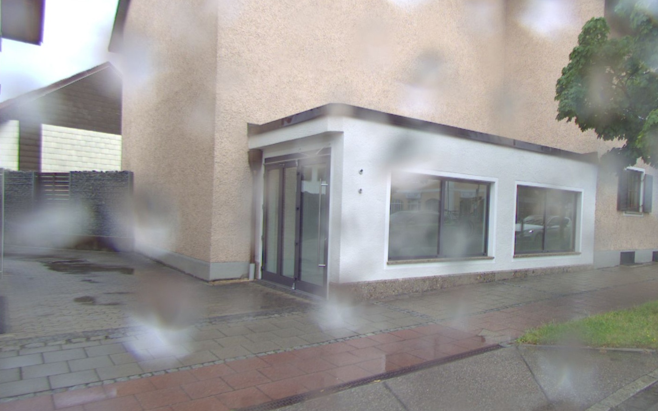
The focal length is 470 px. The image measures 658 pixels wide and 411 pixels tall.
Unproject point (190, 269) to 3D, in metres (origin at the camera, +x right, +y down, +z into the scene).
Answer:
(-3.07, 1.37, 10.63)

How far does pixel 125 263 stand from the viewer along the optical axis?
12.4 metres

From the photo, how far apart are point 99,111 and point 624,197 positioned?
33.0m

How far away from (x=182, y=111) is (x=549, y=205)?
9101mm

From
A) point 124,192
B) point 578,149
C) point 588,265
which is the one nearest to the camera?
point 588,265

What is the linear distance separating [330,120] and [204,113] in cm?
393

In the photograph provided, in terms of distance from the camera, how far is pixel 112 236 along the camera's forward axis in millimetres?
15461

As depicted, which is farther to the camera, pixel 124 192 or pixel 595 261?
pixel 124 192

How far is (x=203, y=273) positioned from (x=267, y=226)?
1.63 metres

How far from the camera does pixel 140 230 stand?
48.0 ft

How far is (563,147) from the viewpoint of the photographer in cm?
1112

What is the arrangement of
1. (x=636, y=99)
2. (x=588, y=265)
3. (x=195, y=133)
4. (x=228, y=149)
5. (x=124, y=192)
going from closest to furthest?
(x=636, y=99), (x=228, y=149), (x=195, y=133), (x=588, y=265), (x=124, y=192)

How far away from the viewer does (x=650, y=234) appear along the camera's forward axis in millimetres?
13994

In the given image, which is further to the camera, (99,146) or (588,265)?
(99,146)

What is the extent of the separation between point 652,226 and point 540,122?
16.3 ft

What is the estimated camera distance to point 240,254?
10.1 m

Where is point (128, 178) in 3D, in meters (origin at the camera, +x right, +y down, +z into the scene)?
(-6.38, -0.83, 15.50)

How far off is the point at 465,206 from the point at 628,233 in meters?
4.84

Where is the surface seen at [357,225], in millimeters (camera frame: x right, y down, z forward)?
(469, 314, 7616)

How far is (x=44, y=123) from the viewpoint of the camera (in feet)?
104

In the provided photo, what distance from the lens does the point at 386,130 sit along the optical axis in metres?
7.92

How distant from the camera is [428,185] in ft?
41.6

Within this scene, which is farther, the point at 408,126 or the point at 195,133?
the point at 195,133
